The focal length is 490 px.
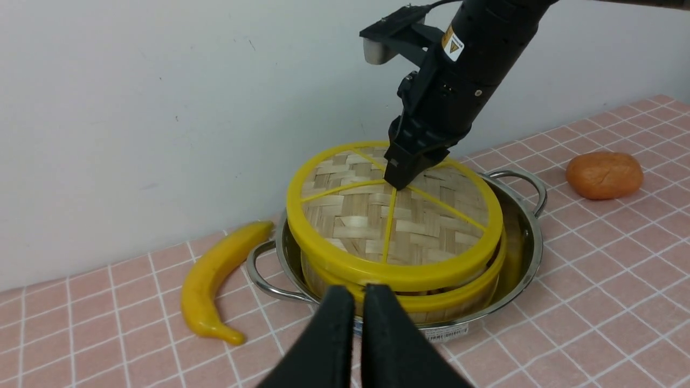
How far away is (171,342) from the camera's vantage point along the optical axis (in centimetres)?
49.9

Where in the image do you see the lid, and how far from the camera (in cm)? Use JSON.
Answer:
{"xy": [378, 227], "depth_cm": 45.6}

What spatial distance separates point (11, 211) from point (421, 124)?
444mm

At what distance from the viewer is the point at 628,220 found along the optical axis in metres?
0.60

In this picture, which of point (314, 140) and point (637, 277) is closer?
point (637, 277)

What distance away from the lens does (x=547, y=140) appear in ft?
2.49

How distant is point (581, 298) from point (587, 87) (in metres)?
0.41

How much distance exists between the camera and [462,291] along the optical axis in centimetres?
42.2

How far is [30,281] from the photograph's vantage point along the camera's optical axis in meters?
0.58

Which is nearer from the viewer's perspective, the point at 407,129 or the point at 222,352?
the point at 407,129

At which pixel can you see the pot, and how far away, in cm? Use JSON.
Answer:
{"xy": [520, 254], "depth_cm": 50.0}

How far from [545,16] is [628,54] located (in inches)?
8.35

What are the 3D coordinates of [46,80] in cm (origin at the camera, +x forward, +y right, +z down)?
(46.2, -28.5, -11.4)

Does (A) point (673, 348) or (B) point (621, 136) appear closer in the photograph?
(A) point (673, 348)

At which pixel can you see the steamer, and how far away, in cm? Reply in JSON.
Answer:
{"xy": [458, 295], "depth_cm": 41.9}

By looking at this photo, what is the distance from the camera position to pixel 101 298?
21.85 inches

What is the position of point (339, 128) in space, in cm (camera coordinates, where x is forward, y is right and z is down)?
(62.9, -1.0, -9.3)

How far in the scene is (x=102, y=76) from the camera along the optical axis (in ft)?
1.57

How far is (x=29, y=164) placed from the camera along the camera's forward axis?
0.50 metres

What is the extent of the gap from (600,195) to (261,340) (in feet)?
1.48
